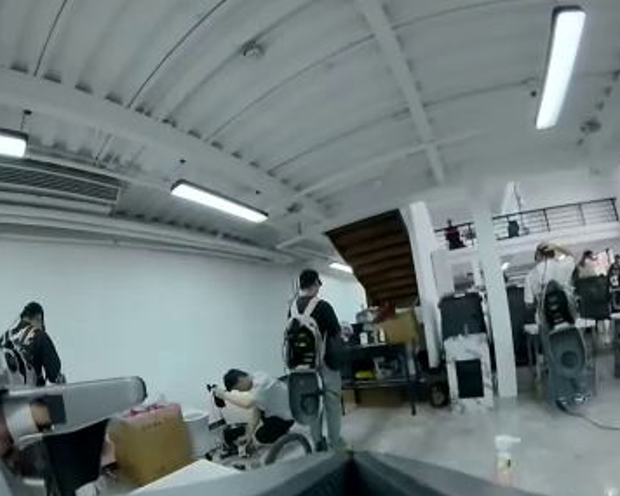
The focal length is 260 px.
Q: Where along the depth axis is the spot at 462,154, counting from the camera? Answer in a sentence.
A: Relative to the camera, the spot at 462,154 sits at a depth of 2.81 metres.
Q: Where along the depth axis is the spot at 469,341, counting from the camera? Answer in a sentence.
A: Relative to the camera, the spot at 469,341 sits at a depth of 2.24 metres.
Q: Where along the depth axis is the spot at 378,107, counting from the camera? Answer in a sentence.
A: Relative to the camera, the spot at 378,107 sits at a depth of 2.18 metres.
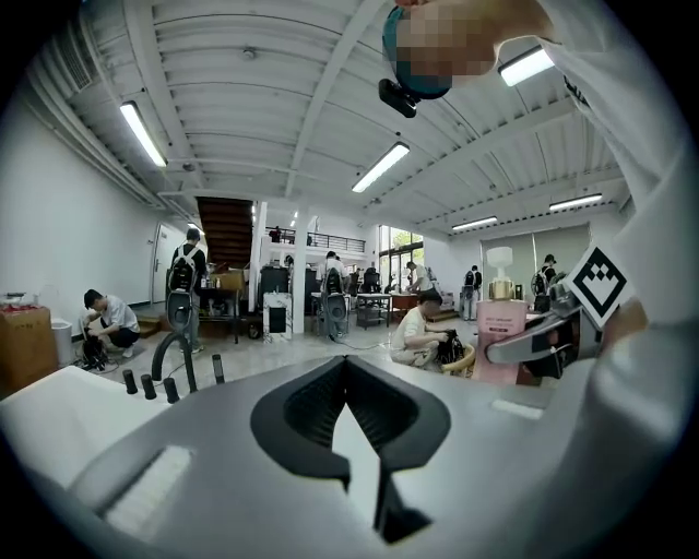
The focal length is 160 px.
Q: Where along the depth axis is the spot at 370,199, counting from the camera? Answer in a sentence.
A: Relative to the camera, the spot at 370,199 sits at a depth of 3.47 metres.
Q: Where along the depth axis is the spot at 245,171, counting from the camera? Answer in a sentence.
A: Relative to the camera, the spot at 245,171 sits at a depth of 2.31 metres.
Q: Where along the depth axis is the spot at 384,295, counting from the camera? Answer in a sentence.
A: Relative to the camera, the spot at 384,295 sits at a depth of 3.84 metres.
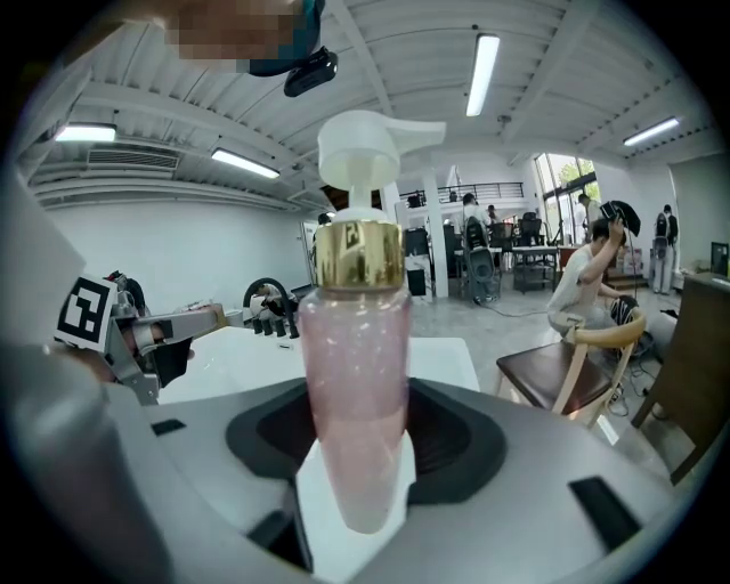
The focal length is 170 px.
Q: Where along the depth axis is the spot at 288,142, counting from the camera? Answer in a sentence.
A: Relative to the camera, the spot at 288,142 sits at a depth of 2.00 metres.
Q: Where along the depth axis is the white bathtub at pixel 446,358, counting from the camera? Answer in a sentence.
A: Relative to the camera, the white bathtub at pixel 446,358 sits at a depth of 0.47 metres.
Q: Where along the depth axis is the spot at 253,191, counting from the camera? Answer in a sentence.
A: Relative to the camera, the spot at 253,191 sits at a depth of 3.13 metres.
